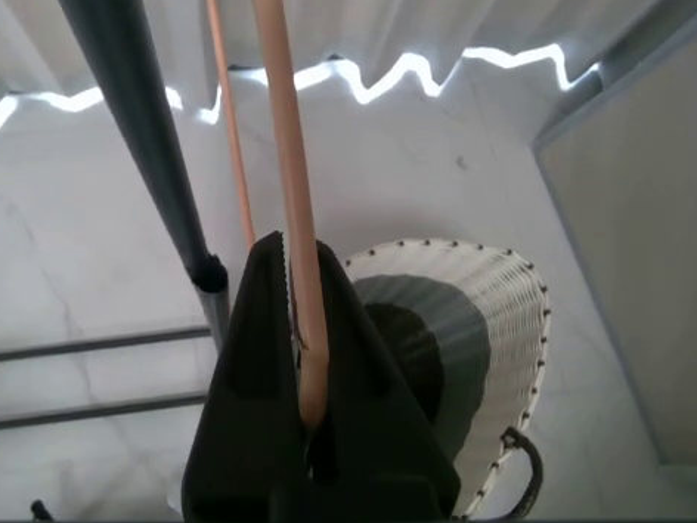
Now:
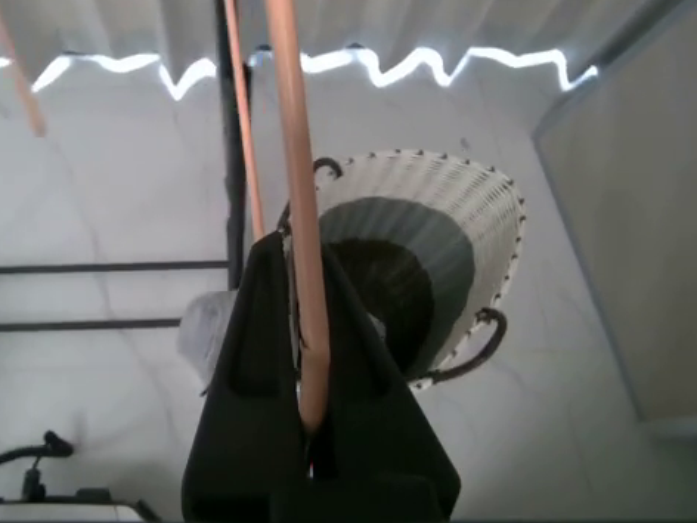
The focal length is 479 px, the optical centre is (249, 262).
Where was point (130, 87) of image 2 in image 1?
[86, 129]
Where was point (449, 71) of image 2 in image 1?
[440, 79]
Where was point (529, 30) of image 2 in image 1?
[525, 30]
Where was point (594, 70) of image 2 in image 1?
[597, 67]
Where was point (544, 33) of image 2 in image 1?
[541, 31]
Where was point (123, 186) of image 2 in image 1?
[91, 248]
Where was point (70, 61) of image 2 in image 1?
[16, 102]
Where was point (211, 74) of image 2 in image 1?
[178, 105]
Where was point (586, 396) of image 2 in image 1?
[605, 438]
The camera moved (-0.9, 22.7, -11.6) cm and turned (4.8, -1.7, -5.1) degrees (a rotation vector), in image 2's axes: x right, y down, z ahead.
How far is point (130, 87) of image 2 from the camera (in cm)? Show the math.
Match in image 1: (86, 129)
Lens distortion: small
Without the rotation = (86, 129) rotated by (-4.8, 1.7, 5.1) degrees = (115, 159)
Shift in y = 159 − 87 = 72 px
Pixels from centre = 159 − 262 = -103 px
Depth = (focal length × move down − pixels from centre × move ahead) / shift = (479 × 22.7 − (-103) × (-11.6)) / 72 = (10873.3 − 1194.8) / 72 = 9678.5 / 72 = 134.4 cm
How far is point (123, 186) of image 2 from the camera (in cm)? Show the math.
Match in image 1: (91, 248)
Lens distortion: small
Without the rotation = (91, 248) rotated by (-4.8, 1.7, 5.1) degrees = (107, 275)
Shift in y = 275 − 186 = 89 px
Pixels from centre = 275 − 262 = 13 px
Depth = (focal length × move down − pixels from centre × move ahead) / shift = (479 × 22.7 − 13 × (-11.6)) / 89 = (10873.3 − (-150.8)) / 89 = 11024.1 / 89 = 123.9 cm
